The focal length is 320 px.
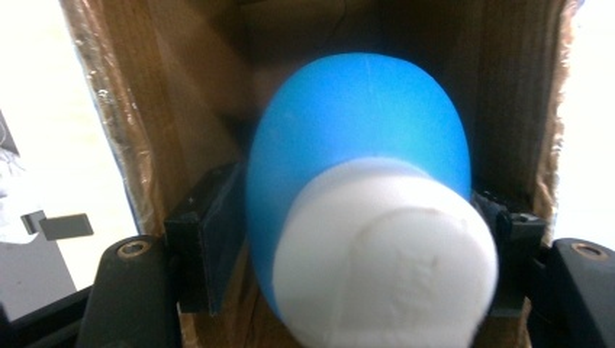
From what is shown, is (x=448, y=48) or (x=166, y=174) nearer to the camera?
(x=166, y=174)

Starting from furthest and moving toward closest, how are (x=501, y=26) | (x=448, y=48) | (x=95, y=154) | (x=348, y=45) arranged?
(x=95, y=154)
(x=348, y=45)
(x=448, y=48)
(x=501, y=26)

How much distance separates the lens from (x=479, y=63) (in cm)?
9.2

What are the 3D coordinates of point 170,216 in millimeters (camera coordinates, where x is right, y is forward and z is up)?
(-29, 67, -9)

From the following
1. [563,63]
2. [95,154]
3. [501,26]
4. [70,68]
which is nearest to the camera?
[563,63]

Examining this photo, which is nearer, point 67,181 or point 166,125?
point 166,125

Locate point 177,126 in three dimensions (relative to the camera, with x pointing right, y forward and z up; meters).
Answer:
(-0.039, 0.094, 0.014)

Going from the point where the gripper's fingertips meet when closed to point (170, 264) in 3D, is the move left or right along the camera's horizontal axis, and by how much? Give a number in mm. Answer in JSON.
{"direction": "left", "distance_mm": 38}

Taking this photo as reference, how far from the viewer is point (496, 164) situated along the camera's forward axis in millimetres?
76

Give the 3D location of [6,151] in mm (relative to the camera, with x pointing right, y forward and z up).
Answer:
(-259, 269, 20)

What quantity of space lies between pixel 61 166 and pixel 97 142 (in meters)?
0.044

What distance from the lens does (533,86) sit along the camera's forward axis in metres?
0.070

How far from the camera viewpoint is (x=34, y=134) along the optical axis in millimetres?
259

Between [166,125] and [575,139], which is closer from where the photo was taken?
[166,125]

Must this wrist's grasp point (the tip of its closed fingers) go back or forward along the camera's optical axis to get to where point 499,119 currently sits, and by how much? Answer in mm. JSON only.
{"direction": "back", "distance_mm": 28}

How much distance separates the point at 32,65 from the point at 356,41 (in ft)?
0.810

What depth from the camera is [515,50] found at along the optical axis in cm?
7.5

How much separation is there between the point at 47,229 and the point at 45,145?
0.081 m

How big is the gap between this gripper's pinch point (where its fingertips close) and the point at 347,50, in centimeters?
13.6

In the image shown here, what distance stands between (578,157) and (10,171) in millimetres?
470

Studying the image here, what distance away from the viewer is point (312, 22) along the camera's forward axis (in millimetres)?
208

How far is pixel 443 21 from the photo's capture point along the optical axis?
0.383 ft

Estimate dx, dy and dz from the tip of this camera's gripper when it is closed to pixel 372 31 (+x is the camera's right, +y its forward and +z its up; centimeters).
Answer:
(3.3, 9.5, 10.2)

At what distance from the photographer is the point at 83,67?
65 mm

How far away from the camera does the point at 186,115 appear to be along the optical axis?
0.101 metres

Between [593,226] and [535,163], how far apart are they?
262 millimetres
